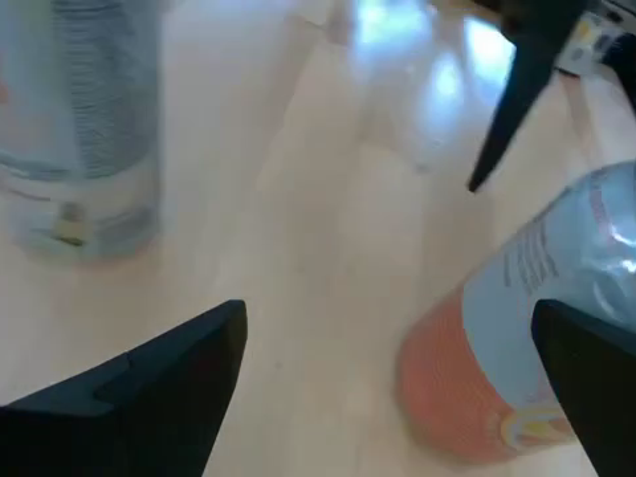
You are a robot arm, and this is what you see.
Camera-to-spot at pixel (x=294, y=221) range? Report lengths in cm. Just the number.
21.7

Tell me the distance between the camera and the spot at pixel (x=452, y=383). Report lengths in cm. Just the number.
14.2

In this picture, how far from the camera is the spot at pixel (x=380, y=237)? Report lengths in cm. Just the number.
22.6

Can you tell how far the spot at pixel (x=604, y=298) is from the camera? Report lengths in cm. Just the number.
9.2

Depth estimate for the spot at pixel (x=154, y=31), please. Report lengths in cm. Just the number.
12.2

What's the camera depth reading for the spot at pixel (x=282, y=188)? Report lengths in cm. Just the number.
22.8

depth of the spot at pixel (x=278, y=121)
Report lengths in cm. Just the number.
25.8

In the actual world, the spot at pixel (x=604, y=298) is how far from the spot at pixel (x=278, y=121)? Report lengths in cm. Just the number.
20.6

